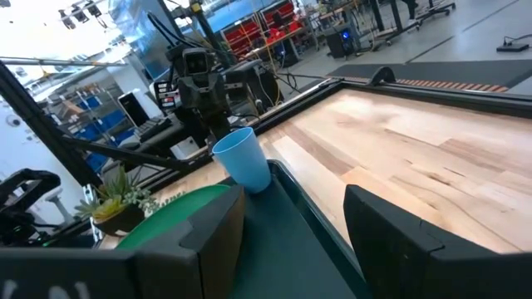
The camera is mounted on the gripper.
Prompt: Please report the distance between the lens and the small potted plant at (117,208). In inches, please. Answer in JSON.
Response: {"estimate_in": 22.3}

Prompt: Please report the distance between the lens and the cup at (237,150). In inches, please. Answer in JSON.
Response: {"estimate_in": 17.1}

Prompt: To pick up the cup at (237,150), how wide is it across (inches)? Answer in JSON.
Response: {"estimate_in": 2.7}

